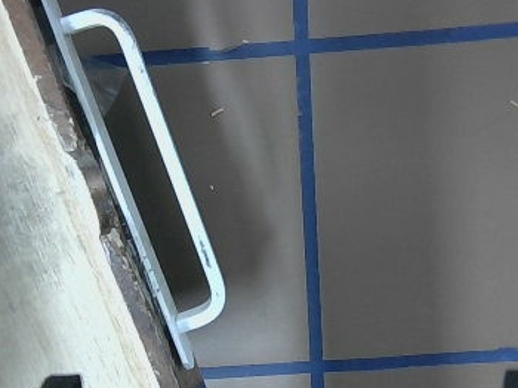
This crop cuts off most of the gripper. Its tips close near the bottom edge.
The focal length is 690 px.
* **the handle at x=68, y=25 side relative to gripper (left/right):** Left.
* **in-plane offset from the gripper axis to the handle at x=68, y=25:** 9 cm left and 9 cm up.
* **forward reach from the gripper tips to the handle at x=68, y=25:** 18 cm.
